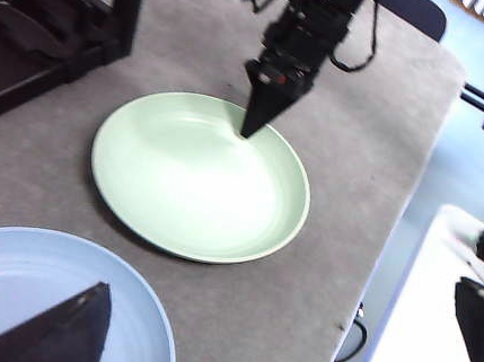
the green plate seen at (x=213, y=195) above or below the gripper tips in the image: Above
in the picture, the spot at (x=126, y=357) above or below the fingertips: Below
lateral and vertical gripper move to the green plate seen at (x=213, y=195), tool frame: Left by 6.6 cm and down by 9.9 cm
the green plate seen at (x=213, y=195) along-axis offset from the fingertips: 33.7 cm
